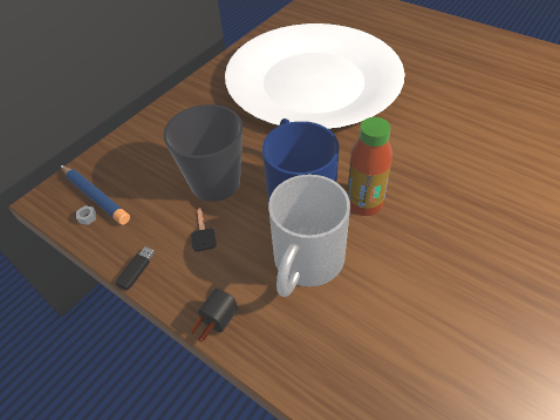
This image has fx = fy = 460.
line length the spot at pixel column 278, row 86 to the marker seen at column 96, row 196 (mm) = 307
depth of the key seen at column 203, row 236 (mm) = 520
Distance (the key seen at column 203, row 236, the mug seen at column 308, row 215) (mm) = 122
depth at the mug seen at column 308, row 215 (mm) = 503
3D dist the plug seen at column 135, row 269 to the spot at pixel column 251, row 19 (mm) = 1882
